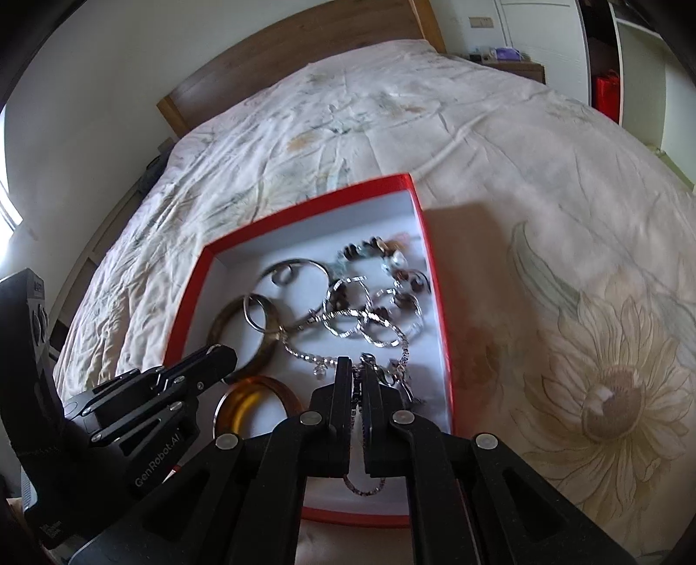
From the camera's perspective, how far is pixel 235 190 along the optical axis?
0.391 meters

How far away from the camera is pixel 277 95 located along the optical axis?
0.896 m

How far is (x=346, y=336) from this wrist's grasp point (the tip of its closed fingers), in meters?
0.039

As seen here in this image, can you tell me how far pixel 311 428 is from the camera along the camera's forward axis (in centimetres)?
7.0

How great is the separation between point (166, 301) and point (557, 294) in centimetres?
40.4

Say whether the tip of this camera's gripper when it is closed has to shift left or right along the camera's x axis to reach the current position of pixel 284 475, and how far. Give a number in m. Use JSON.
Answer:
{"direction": "left", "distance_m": 0.017}

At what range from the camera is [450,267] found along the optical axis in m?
0.166

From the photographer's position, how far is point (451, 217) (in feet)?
0.607

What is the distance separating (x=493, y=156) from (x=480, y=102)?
19.6 cm

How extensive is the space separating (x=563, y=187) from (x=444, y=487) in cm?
22.5

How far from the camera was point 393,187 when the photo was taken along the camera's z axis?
7.20 inches

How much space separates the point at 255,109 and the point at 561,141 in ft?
3.997

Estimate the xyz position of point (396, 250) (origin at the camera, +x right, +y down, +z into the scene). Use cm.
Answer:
(2.9, -3.1, 18.0)

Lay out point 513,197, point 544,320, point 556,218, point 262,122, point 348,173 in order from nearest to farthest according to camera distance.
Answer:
point 544,320 → point 556,218 → point 513,197 → point 348,173 → point 262,122

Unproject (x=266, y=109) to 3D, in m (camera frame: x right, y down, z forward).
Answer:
(-0.350, -0.738, 0.826)

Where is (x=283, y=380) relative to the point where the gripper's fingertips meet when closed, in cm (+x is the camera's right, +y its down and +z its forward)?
(-4.8, 1.9, 3.6)

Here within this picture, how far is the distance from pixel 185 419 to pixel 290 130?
1.859ft

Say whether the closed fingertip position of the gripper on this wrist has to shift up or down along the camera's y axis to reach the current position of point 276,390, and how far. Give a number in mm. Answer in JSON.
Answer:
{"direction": "down", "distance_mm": 21}

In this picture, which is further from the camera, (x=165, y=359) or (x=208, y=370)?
(x=165, y=359)

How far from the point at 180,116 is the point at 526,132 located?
204.1 cm

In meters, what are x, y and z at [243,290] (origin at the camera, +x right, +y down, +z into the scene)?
(-0.100, -0.005, 0.227)

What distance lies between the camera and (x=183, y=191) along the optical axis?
0.585 metres

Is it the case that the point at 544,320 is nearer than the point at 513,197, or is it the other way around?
the point at 544,320

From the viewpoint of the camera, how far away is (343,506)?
110mm

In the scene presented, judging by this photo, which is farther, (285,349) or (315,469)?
(285,349)

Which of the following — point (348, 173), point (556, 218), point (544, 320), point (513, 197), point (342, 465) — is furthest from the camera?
point (348, 173)

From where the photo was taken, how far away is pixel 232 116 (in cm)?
99.0
